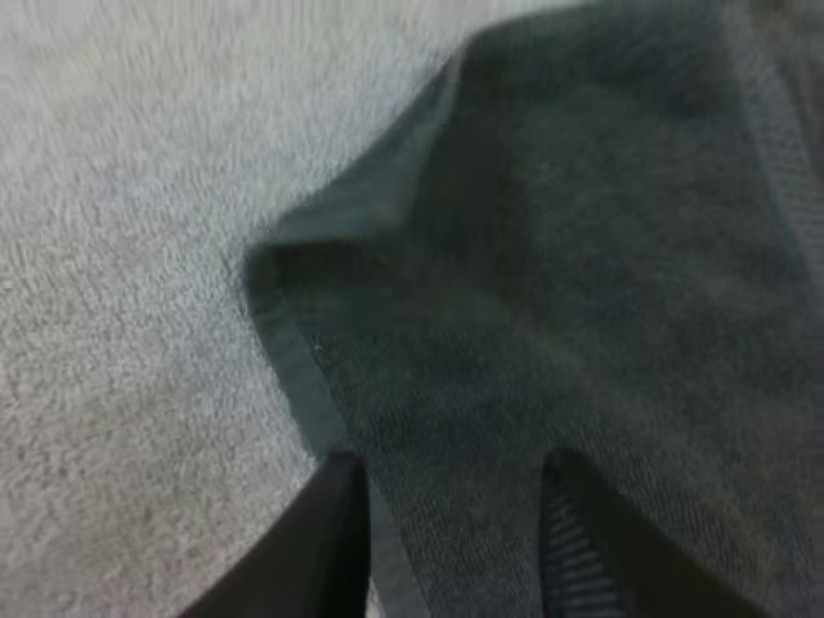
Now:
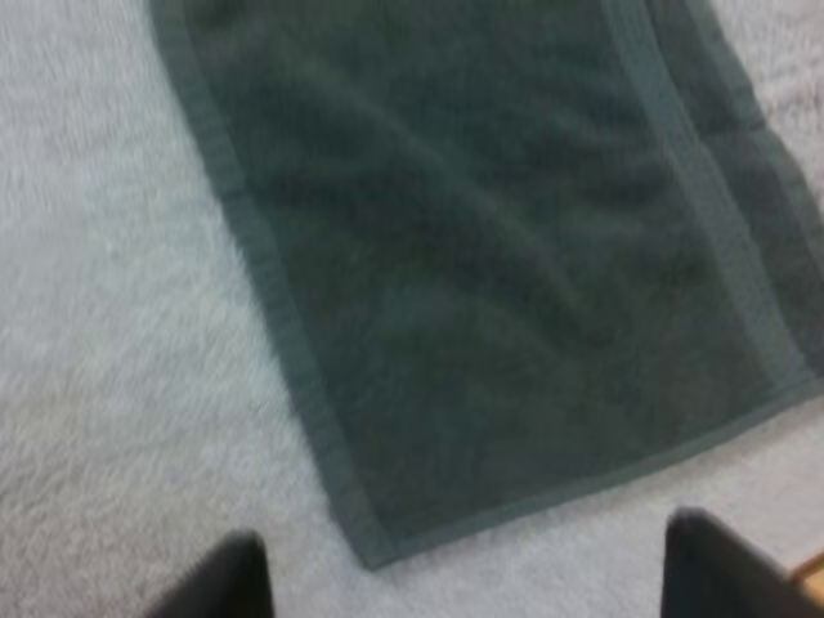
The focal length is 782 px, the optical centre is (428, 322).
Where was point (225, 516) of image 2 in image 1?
out of view
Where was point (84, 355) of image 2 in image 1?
out of view
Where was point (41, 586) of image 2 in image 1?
out of view
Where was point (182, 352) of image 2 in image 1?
out of view
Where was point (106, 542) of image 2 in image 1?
out of view
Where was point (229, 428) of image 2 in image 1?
out of view
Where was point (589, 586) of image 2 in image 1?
out of view
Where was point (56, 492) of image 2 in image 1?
out of view
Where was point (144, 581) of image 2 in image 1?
out of view
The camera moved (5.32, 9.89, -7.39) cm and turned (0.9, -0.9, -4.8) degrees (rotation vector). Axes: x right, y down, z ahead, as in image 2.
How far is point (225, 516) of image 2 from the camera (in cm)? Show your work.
In image 1: out of view, so can't triangulate
Estimated depth ≈ 29.0 cm
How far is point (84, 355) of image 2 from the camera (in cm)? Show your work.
In image 1: out of view, so can't triangulate
Estimated depth ≈ 29.0 cm
